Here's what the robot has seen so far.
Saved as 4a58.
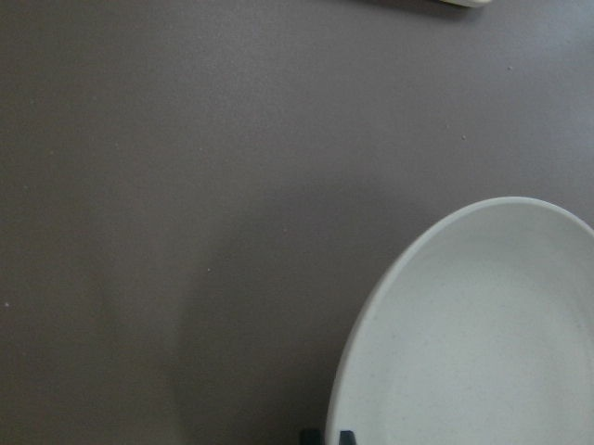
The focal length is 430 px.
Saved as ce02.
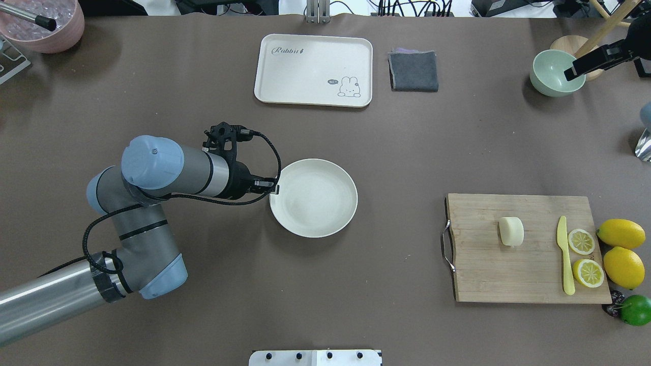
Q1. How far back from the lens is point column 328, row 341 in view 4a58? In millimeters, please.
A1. 215 millimetres.

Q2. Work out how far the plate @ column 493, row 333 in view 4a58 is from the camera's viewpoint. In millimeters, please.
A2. 216 millimetres.

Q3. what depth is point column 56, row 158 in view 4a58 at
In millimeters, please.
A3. 186 millimetres.

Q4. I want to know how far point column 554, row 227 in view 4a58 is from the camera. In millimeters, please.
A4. 213 millimetres.

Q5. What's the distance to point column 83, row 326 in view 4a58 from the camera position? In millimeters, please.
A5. 175 millimetres.

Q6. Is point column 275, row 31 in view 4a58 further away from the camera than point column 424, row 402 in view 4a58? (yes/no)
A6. Yes.

